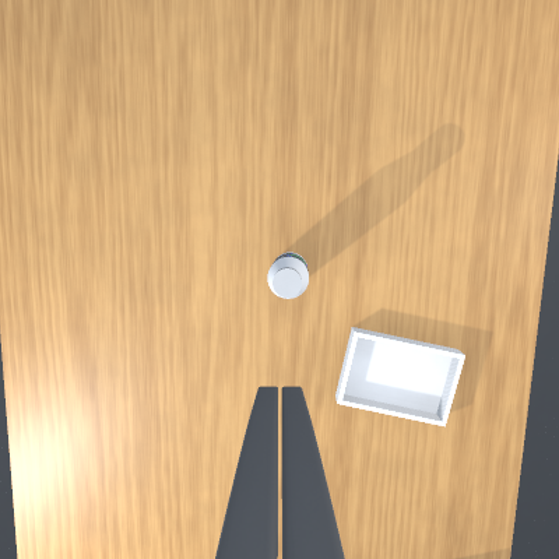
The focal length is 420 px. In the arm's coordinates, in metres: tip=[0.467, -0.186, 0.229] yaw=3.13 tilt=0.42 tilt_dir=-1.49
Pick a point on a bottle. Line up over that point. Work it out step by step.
Bottle: at (288, 276)
Going straight down, the gripper lands at: (292, 278)
Gap right in the picture ≈ -0.004 m
Gap up in the picture ≈ 0.002 m
Picture right, in the arm's axes = (cos(yaw), sin(yaw)) = (cos(3.13), sin(3.13)) = (-1.000, 0.012)
Picture up, in the arm's axes = (-sin(yaw), cos(yaw)) = (-0.012, -1.000)
Move = gap right · picture right + gap up · picture up = -0.004 · (-1.000, 0.012) + 0.002 · (-0.012, -1.000) = (0.004, -0.002) m
Target = tip + move = (0.467, -0.186) + (0.004, -0.002) = (0.471, -0.188) m
Length of the move = √(0.004² + (-0.002)²) = 0.004 m
Lined up to begin with (within 0.02 m)? 0.004 < 0.02, so yes
